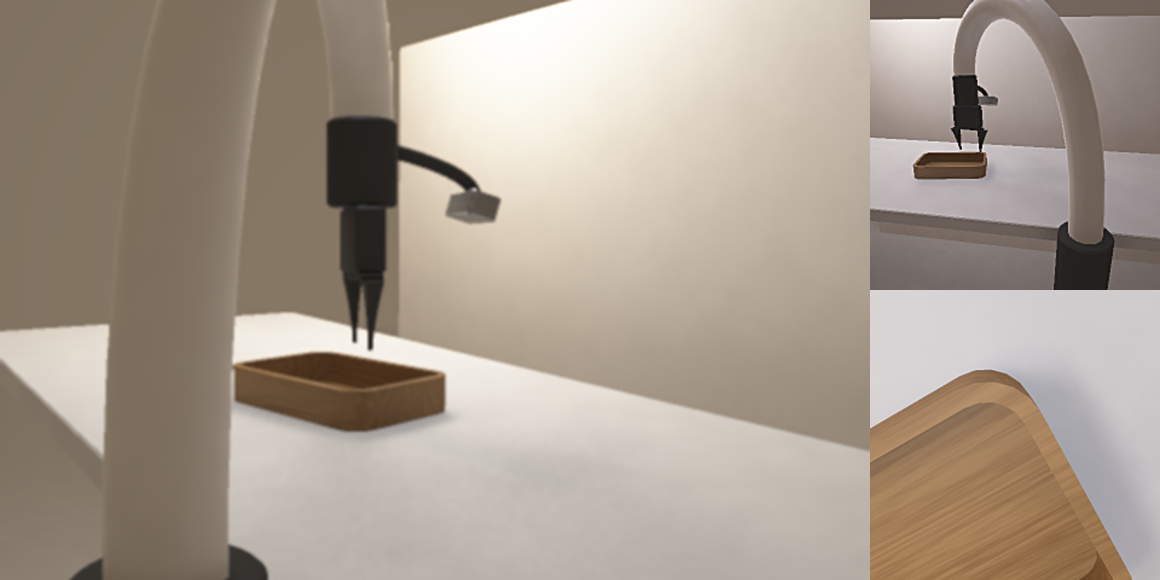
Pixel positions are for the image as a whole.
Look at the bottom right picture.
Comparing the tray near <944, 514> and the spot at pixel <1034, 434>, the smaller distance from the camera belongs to the spot at pixel <1034, 434>.
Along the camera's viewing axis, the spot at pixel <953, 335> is 16.8 centimetres out.
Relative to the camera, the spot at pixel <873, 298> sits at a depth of 16.1 centimetres.
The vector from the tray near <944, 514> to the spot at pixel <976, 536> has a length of 1.9 centimetres.
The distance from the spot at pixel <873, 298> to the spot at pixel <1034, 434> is 8.6 centimetres.
